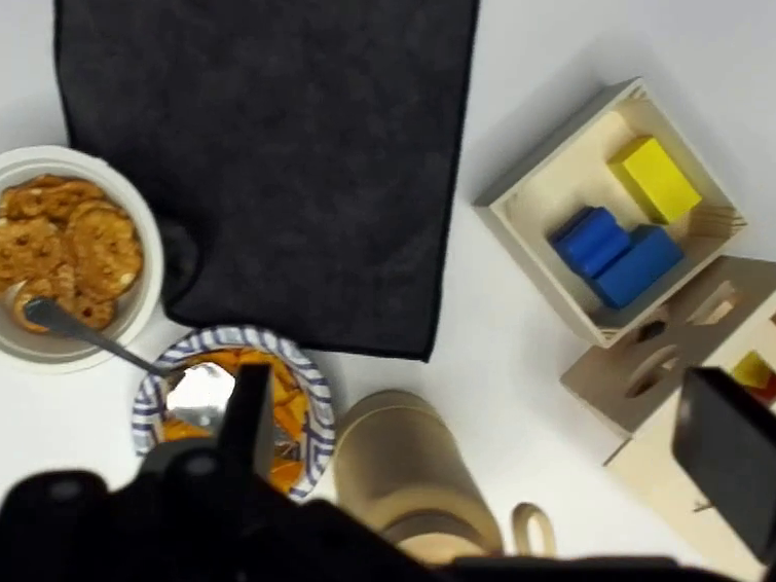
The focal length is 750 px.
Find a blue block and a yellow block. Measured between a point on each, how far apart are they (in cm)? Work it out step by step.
Blue block: at (655, 254), depth: about 54.9 cm
Yellow block: at (640, 165), depth: about 54.2 cm
Difference in the image plane: about 6.5 cm
Depth difference = 54.9 - 54.2 = 0.7 cm
Distance = sqrt(difference in the image plane^2 + depth difference^2) = sqrt(6.5^2 + 0.7^2) = 6.5 cm
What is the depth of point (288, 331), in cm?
57.7
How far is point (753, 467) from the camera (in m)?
0.131
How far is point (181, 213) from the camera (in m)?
0.563
